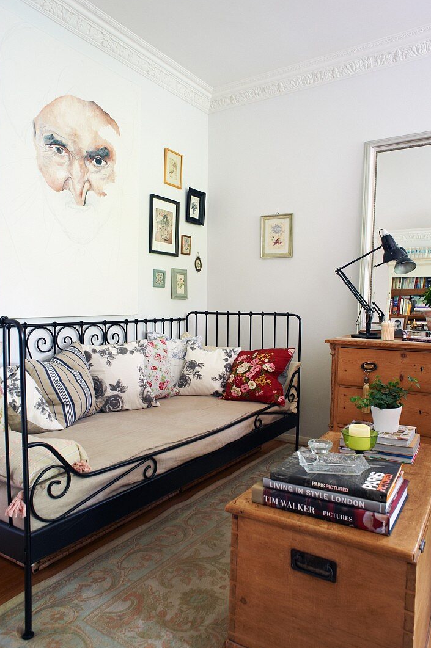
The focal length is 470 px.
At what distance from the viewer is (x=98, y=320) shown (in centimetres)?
308

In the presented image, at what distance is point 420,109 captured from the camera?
313 cm

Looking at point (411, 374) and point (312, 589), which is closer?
point (312, 589)

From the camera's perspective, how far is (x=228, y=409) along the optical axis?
112 inches

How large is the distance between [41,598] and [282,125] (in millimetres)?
3448

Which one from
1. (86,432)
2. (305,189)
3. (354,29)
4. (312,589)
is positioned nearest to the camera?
(312,589)

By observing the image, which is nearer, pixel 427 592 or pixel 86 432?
pixel 427 592

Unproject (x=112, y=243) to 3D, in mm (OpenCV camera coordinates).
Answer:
(-681, -528, 3125)

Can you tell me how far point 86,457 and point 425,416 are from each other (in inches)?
73.2

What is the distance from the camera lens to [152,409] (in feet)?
9.16

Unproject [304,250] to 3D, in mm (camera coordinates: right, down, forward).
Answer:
(684, -570, 3644)

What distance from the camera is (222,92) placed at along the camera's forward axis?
3919 millimetres

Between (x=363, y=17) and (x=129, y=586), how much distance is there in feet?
10.9

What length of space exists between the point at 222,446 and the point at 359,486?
1.30 metres

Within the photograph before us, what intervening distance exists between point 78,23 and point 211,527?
2.93m

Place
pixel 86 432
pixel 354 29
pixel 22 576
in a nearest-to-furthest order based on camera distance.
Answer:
pixel 22 576 → pixel 86 432 → pixel 354 29

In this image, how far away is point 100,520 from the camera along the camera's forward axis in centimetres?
175

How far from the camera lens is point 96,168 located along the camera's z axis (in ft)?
9.78

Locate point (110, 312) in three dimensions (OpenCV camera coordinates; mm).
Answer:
(-695, -77, 3148)

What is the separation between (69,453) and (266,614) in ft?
2.76

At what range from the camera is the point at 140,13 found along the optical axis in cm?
291

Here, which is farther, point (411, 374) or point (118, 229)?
point (118, 229)

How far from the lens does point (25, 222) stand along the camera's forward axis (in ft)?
8.41
